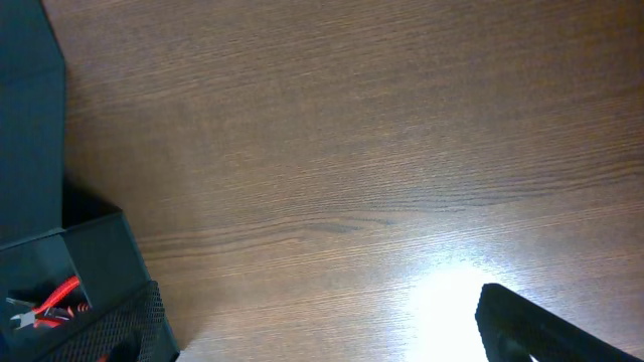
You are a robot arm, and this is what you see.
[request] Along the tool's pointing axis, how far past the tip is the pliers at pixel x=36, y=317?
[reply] Close to 7.3 inches.
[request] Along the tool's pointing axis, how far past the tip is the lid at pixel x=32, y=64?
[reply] Close to 11.4 inches.
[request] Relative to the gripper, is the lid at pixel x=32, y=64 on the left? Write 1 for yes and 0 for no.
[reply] 1
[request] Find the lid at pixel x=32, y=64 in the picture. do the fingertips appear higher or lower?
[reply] In the picture, the fingertips appear lower than the lid at pixel x=32, y=64.
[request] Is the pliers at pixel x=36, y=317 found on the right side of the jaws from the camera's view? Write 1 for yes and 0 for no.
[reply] 0
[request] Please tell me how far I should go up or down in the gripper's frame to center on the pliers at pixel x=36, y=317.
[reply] It's 8.4 inches down.
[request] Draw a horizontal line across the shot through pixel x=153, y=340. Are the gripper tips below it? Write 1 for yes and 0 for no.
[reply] 0.
